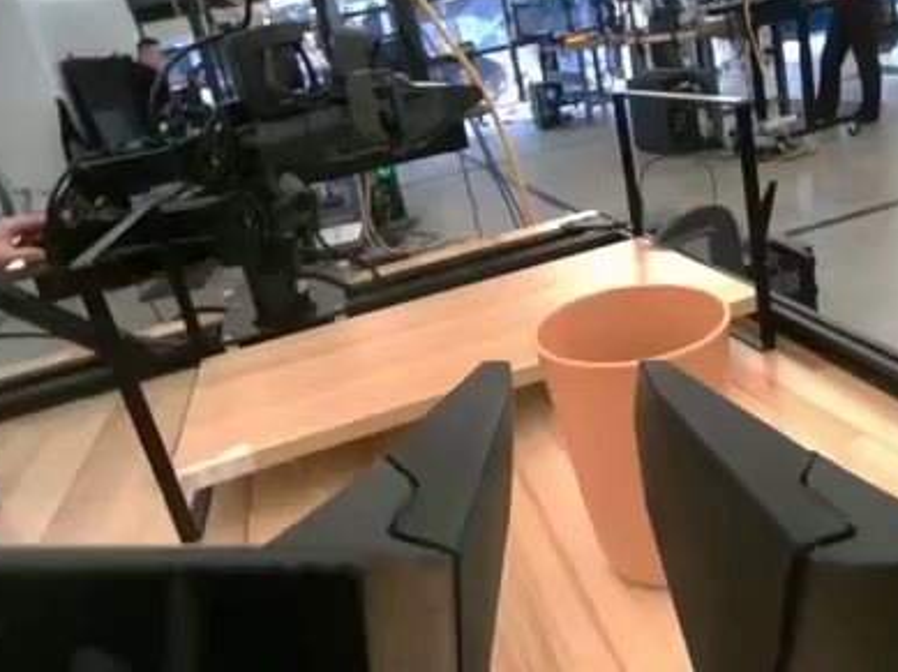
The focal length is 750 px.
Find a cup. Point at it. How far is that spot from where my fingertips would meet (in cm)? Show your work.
Where the fingertips would meet: pixel (588, 391), depth ≈ 10.9 cm
Cup: pixel (624, 326), depth ≈ 36.5 cm
Forward = object depth - fingertip depth = 36.5 - 10.9 = 25.6 cm
Right of the fingertips ≈ 4.2 cm
Down from the fingertips ≈ 1.2 cm
Straight-line distance = sqrt(forward^2 + right^2 + down^2) = sqrt(25.6^2 + 4.2^2 + 1.2^2) = 26.0 cm
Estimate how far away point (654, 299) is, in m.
0.360
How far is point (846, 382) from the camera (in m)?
0.479
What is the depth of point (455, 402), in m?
0.088
